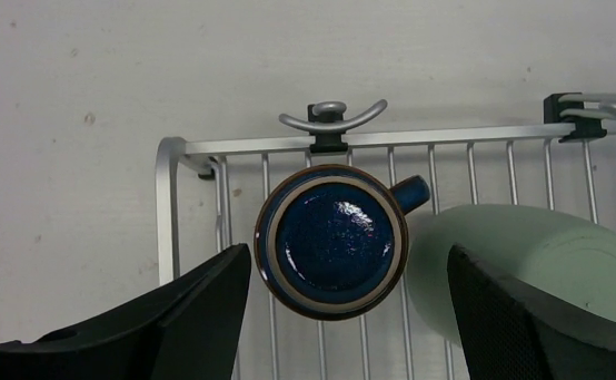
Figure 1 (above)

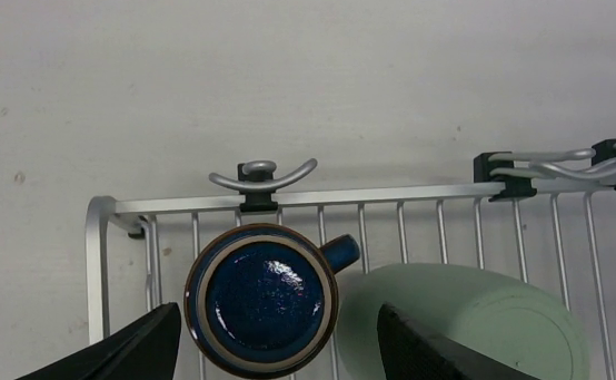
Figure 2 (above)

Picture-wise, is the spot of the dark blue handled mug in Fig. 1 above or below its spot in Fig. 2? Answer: above
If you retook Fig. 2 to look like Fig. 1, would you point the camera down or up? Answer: down
